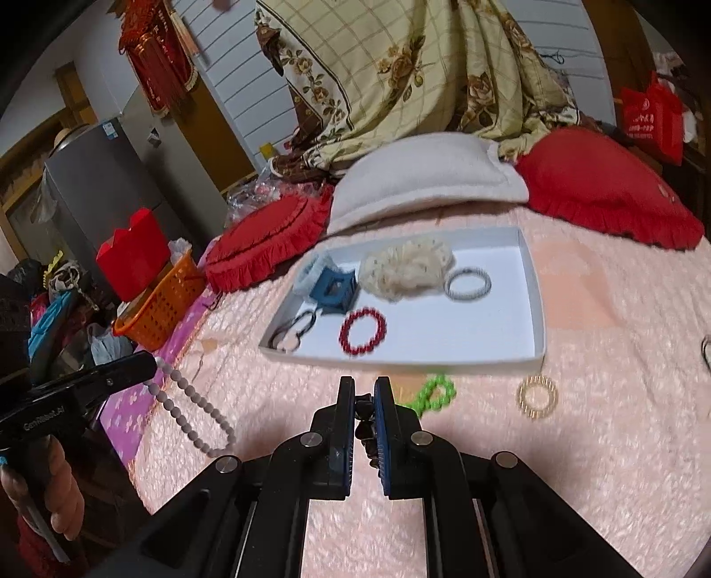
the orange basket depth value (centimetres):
55
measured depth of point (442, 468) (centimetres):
7
